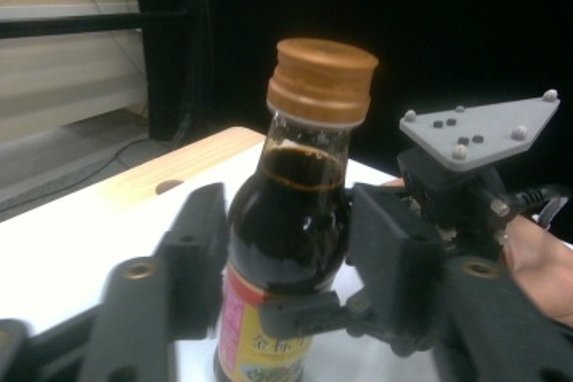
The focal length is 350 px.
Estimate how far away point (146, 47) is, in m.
1.456
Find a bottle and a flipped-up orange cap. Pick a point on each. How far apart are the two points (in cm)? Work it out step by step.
Bottle: at (289, 211), depth ≈ 15.3 cm
Flipped-up orange cap: at (320, 81), depth ≈ 12.2 cm
Difference across the image ≈ 4.8 cm
Depth difference = 15.3 − 12.2 = 3.1 cm
Total distance = √(difference across the image² + depth difference²) = √(4.8² + 3.1²) = 5.7 cm
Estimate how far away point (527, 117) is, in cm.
16.9
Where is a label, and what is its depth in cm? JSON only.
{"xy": [260, 358], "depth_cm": 19.9}
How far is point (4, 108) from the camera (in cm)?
127.2
